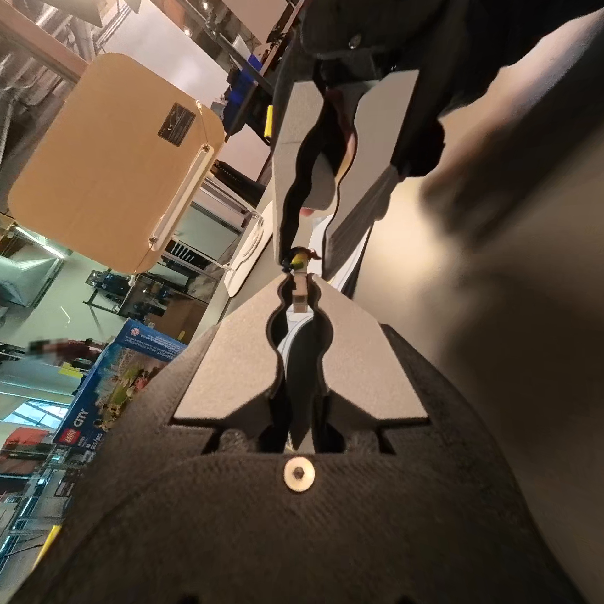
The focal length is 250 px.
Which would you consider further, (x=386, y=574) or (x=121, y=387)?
(x=121, y=387)

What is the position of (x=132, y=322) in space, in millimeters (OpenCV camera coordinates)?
(-266, 33, 398)

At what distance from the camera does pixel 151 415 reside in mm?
64

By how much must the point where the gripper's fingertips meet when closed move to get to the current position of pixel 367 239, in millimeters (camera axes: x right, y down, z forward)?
(61, -43, 85)

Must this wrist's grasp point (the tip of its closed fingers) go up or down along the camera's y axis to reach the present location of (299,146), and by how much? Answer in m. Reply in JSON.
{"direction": "up", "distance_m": 0.071}

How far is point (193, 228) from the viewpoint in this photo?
430.9 centimetres

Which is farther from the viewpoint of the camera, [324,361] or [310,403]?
[310,403]

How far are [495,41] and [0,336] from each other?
703.7 cm

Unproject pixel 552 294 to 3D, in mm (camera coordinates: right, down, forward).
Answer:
(111, -3, 112)

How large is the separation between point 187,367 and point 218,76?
643.6 centimetres

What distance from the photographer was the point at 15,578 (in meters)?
2.43

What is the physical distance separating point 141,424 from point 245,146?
5604 mm

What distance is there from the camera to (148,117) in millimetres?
447

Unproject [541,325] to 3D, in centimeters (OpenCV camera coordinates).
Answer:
(10.5, 1.0, 11.1)

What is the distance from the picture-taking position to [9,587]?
92.55 inches

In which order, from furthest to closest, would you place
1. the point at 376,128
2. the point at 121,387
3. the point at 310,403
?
the point at 121,387 > the point at 310,403 > the point at 376,128

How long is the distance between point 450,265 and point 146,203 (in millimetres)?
494

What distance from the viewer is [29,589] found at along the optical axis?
4.0cm

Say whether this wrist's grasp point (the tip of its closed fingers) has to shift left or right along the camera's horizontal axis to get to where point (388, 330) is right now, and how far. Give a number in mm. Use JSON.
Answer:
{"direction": "right", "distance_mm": 32}

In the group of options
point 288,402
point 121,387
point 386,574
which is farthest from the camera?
point 121,387

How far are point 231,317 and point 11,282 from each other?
6548 mm

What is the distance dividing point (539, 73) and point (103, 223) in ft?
1.86

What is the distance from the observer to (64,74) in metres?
2.14

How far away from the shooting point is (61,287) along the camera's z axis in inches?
194.51

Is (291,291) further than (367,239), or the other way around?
(367,239)

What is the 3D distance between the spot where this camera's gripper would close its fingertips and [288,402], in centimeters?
12.5

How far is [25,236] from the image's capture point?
13.393ft
